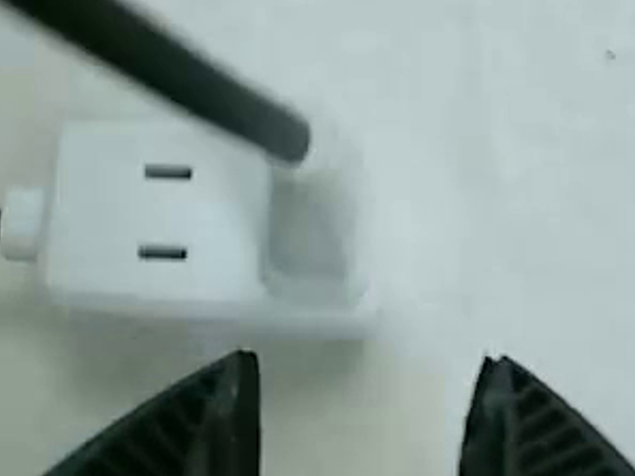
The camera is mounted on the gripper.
What's the length of the vector from the point at (131,114) to the point at (304,250), in cm?
Answer: 4.9
depth check: the point at (131,114) beyond the point at (304,250)?
Answer: yes
Which is at a greater distance from the camera, the point at (381,474) or the point at (518,459)?
Answer: point at (381,474)
depth check: the white socket seen at (184,240) beyond the point at (159,16)?
Answer: no
Please compute the straight-line distance between the white socket seen at (184,240) and the point at (447,400). [cm]
Answer: 4.8
What is the true 3D distance from the point at (518,459) to the point at (304,434), in cm?
Answer: 5.3
